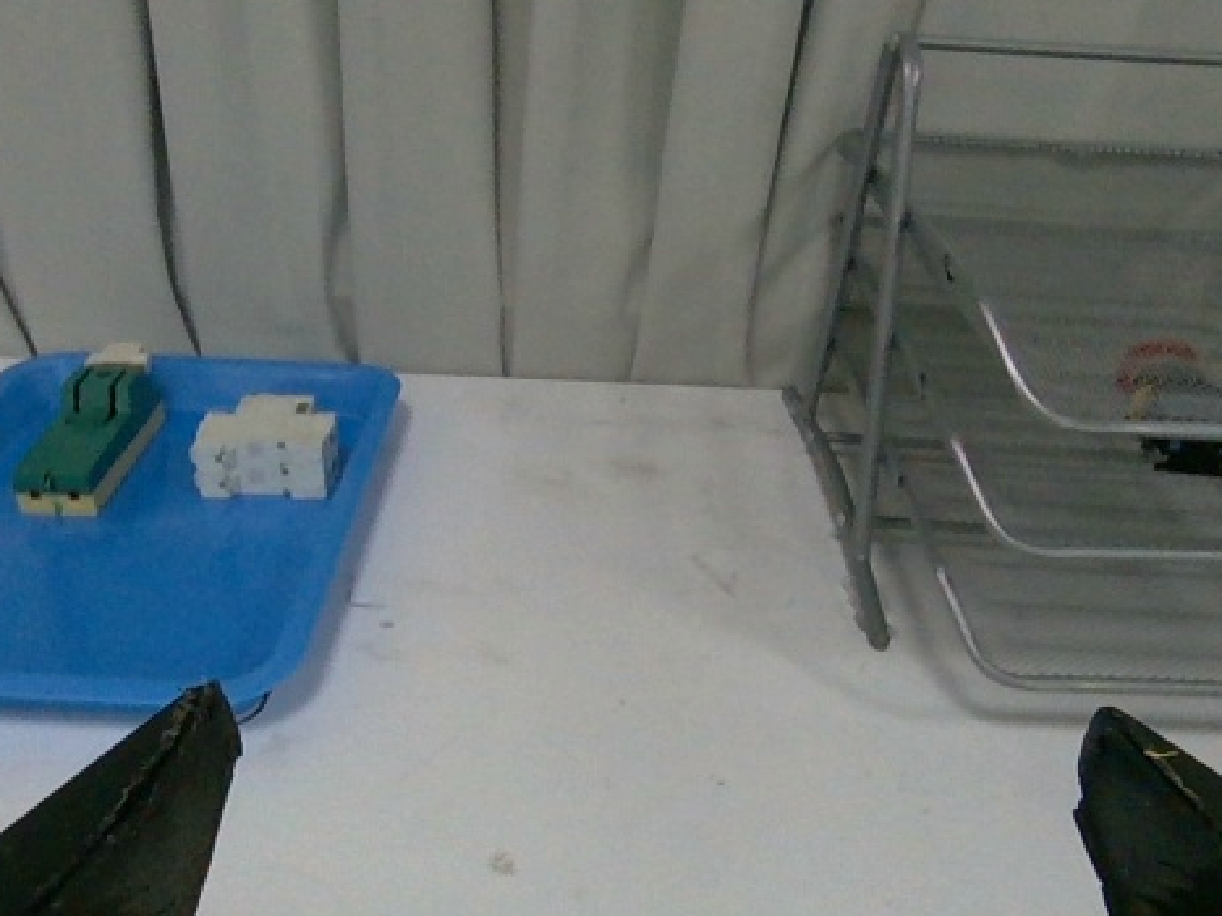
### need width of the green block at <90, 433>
About 5.6 centimetres, judging by the image.

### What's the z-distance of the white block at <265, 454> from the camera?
I'd estimate 58.9 centimetres.

